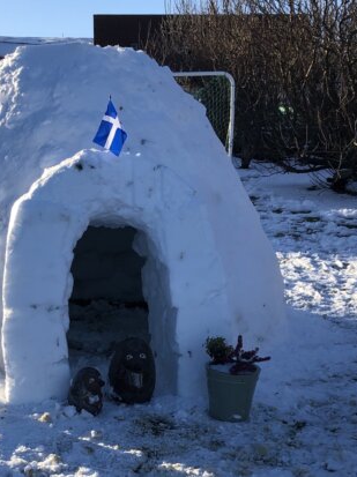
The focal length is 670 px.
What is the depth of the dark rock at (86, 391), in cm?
408.6
